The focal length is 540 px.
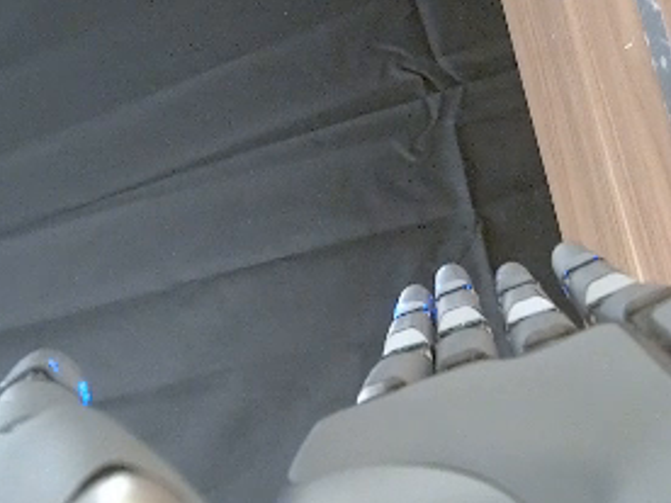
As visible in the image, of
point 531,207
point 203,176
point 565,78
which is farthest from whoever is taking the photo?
point 203,176

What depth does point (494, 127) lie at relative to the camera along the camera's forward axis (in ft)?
1.636

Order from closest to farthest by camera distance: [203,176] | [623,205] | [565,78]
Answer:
[623,205], [565,78], [203,176]

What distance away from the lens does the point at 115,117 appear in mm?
591

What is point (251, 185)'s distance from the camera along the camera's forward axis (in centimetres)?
55.2

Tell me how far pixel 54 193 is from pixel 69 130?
6.4 cm

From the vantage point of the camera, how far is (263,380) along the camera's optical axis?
1.772 ft

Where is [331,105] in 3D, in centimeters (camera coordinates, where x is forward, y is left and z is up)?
(53.7, 0.2, 13.5)

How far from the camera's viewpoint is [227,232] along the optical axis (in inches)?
21.86

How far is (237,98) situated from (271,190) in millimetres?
97

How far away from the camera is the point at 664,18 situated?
0.701 ft

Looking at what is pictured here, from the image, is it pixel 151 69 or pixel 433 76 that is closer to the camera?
pixel 433 76

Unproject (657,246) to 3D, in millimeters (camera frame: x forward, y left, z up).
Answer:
(279, -174, 3)

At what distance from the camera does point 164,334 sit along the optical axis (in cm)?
56.3

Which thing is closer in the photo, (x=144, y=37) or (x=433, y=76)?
(x=433, y=76)

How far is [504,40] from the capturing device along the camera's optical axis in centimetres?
50.6

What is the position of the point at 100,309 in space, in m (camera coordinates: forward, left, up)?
(0.579, 0.238, -0.054)

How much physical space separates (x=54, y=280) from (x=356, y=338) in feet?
1.061

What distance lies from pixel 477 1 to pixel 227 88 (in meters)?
0.266

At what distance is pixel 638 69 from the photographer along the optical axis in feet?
0.815

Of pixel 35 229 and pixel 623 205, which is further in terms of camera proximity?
pixel 35 229

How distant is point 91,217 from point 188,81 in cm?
16.6
